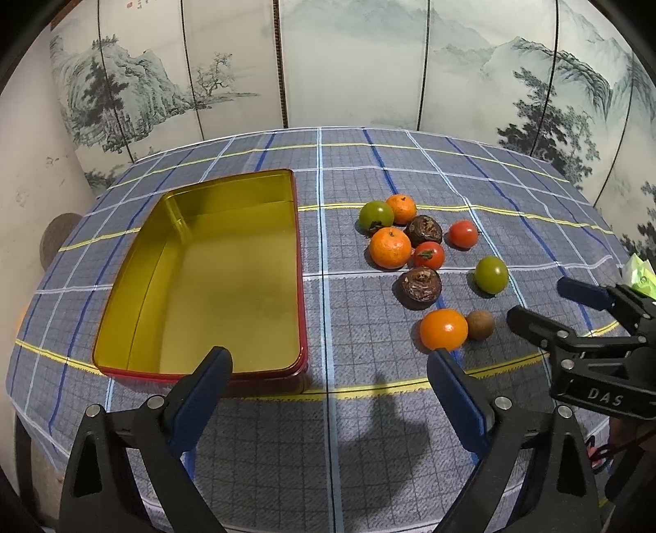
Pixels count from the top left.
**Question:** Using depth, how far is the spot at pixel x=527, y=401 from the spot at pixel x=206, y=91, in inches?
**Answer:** ~50.2 in.

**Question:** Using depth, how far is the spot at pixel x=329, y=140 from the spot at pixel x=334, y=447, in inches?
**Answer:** ~19.6 in.

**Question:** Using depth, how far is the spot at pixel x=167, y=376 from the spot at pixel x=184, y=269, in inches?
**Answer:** ~5.8 in.

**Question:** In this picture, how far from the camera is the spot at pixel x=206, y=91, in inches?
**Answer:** ~29.7 in.

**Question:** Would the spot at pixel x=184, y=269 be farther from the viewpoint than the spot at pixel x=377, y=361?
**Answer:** Yep.

